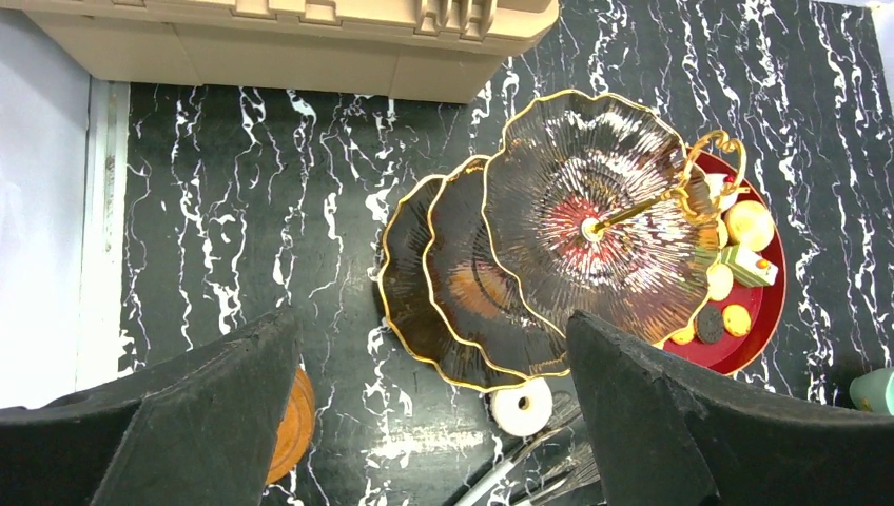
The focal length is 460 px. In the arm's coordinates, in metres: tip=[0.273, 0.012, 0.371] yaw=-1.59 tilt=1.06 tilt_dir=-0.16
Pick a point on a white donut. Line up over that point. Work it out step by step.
White donut: at (522, 406)
Going straight down, the gripper lands at: (353, 328)
Offset right in the image ≈ 0.187 m
Offset up in the image ≈ -0.086 m
Image right, in the arm's axes = (cos(yaw), sin(yaw)) = (cos(-1.59), sin(-1.59)) = (-0.019, -1.000)
Image up, in the arm's axes = (-sin(yaw), cos(yaw)) = (1.000, -0.019)
Move = offset right × image right + offset up × image up = 0.187 × (-0.019, -1.000) + (-0.086) × (1.000, -0.019) = (-0.090, -0.185) m
Target = tip + move = (0.273, 0.012) + (-0.090, -0.185) = (0.183, -0.173) m
Distance to move = √((-0.090)² + (-0.185)²) = 0.206 m
Lined up to begin with (within 0.02 m)? 0.206 ≥ 0.02, so no
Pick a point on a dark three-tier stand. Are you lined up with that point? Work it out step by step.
Dark three-tier stand: at (559, 242)
Going straight down, the gripper lands at: (353, 328)
Offset right in the image ≈ 0.104 m
Offset up in the image ≈ 0.048 m
Image right, in the arm's axes = (cos(yaw), sin(yaw)) = (cos(-1.59), sin(-1.59)) = (-0.019, -1.000)
Image up, in the arm's axes = (-sin(yaw), cos(yaw)) = (1.000, -0.019)
Move = offset right × image right + offset up × image up = 0.104 × (-0.019, -1.000) + 0.048 × (1.000, -0.019) = (0.046, -0.105) m
Target = tip + move = (0.273, 0.012) + (0.046, -0.105) = (0.319, -0.093) m
Distance to move = √(0.046² + (-0.105)²) = 0.115 m
Lined up (within 0.02 m)? 0.115 ≥ 0.02, so no
